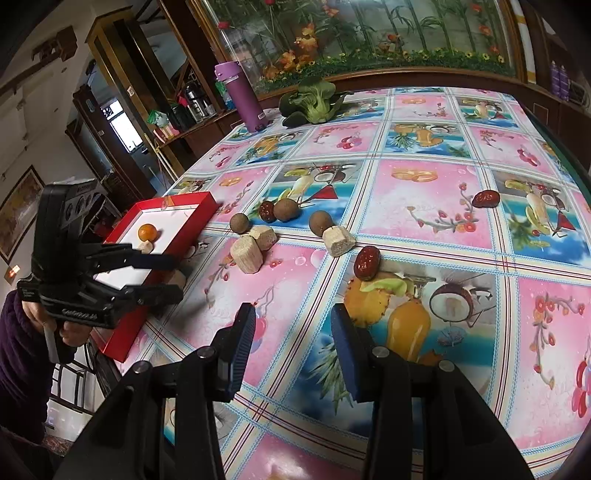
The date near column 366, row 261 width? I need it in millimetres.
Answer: Best guess: 18 mm.
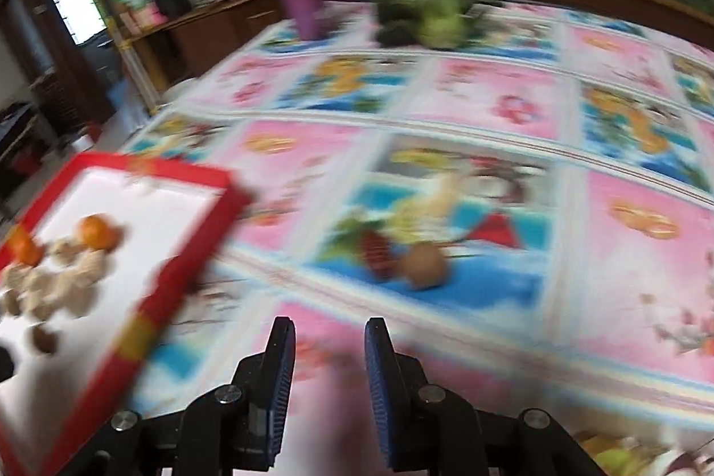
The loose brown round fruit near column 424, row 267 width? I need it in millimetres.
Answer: Best guess: 23 mm.
